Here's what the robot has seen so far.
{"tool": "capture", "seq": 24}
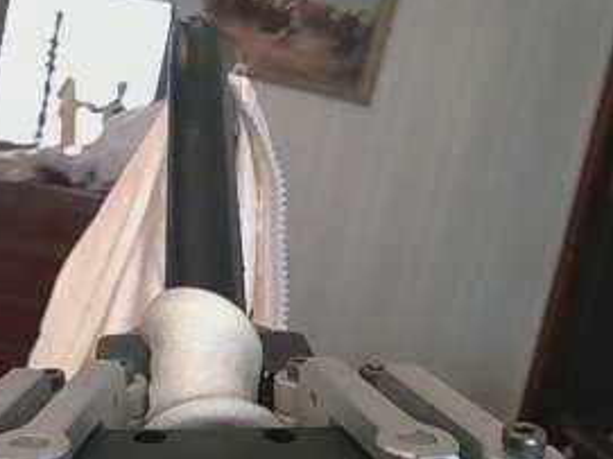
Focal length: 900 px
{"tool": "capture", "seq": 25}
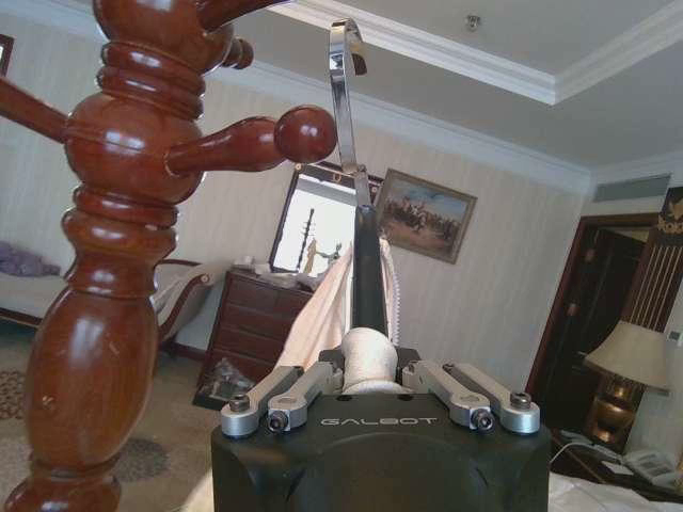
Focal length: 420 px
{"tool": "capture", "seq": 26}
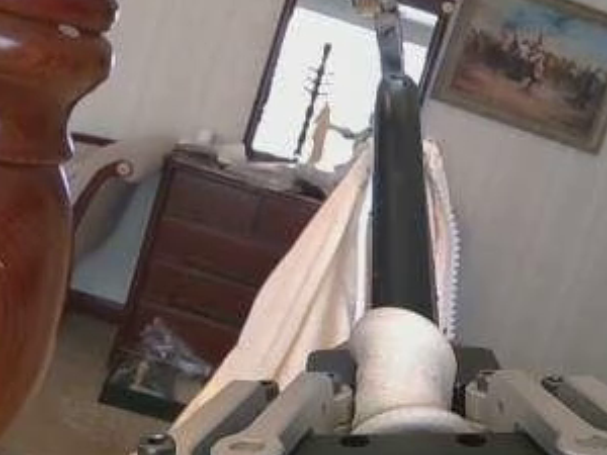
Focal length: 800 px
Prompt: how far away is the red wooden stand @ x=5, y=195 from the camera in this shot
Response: 0.3 m

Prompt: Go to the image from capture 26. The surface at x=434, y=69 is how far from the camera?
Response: 3.5 m

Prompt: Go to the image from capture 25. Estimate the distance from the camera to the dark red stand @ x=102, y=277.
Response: 0.3 m

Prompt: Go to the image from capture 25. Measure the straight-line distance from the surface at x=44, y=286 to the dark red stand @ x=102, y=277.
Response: 3.4 m

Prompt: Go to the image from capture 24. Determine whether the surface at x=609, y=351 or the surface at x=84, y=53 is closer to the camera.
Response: the surface at x=84, y=53

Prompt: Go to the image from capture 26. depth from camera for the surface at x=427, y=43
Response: 3.4 m

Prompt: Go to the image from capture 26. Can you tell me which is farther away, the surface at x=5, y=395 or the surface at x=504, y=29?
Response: the surface at x=504, y=29

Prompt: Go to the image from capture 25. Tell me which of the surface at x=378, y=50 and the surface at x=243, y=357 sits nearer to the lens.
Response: the surface at x=378, y=50

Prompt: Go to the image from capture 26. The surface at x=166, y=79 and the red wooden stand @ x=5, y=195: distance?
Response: 3.3 m

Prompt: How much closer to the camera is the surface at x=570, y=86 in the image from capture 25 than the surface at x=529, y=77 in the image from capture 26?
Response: 1.0 m

